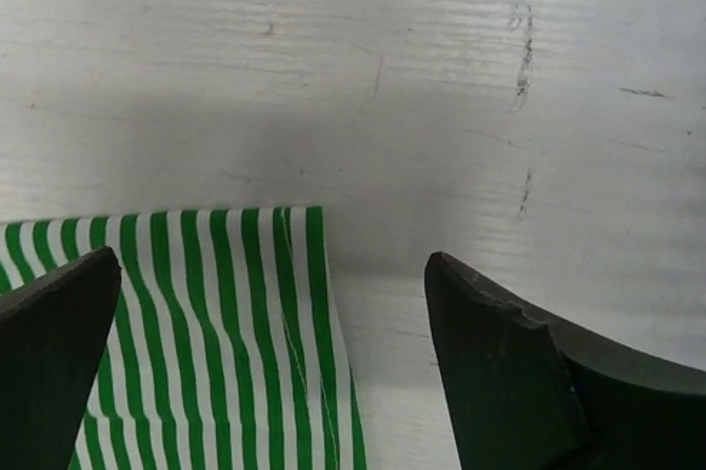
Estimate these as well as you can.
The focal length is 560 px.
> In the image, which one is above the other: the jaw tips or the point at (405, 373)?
The jaw tips appear above the point at (405, 373) in the image.
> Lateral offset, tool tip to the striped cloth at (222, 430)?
Approximately 0.7 in left.
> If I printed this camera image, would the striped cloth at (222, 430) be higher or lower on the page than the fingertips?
The striped cloth at (222, 430) is lower in the camera image.
